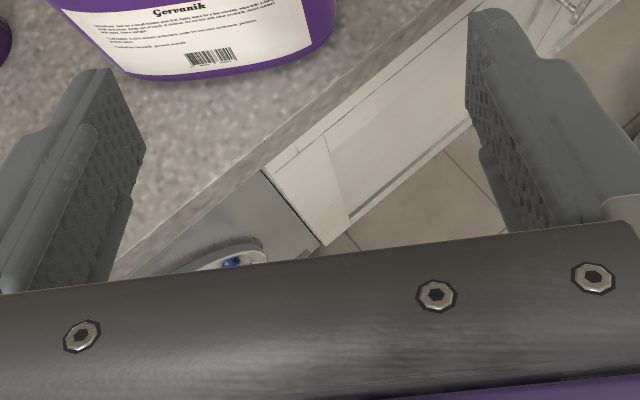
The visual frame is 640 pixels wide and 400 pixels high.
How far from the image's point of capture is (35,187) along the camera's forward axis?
108 millimetres

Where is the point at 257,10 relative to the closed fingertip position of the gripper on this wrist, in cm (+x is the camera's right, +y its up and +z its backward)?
(-2.7, 7.3, -14.5)

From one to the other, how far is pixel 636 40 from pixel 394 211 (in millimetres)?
712

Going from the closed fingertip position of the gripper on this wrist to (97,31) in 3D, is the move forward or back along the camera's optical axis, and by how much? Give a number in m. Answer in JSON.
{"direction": "forward", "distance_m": 0.155}

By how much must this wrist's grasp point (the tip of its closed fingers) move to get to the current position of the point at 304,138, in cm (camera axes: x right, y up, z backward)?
(-0.8, 2.8, -37.7)

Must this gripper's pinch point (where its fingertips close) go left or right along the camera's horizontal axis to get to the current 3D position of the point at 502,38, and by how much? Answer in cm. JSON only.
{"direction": "right", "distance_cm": 4.9}

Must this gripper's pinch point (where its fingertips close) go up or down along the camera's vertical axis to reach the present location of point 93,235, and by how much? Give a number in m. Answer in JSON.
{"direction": "down", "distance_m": 0.040}

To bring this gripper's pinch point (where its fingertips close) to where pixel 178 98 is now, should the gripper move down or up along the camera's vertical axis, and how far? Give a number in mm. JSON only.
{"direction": "up", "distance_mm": 38}

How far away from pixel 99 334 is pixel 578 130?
0.08 metres

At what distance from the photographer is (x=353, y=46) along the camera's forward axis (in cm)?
36.6

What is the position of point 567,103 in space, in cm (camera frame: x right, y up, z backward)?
(4.7, 1.8, -10.2)

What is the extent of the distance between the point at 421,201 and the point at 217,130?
0.94 meters

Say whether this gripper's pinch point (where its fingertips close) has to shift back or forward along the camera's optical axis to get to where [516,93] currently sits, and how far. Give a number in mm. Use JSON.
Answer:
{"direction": "back", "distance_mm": 42}

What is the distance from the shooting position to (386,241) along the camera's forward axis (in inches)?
48.99

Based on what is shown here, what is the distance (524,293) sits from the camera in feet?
0.20

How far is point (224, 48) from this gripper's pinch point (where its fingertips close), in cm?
19.5

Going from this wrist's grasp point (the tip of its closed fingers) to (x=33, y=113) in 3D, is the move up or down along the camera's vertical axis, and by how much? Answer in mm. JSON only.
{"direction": "up", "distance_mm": 30}

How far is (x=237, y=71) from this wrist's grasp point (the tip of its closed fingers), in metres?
0.22

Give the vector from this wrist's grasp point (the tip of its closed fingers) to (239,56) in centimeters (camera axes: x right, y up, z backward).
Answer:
(-4.4, 5.9, -19.0)

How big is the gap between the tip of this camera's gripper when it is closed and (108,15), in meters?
0.18
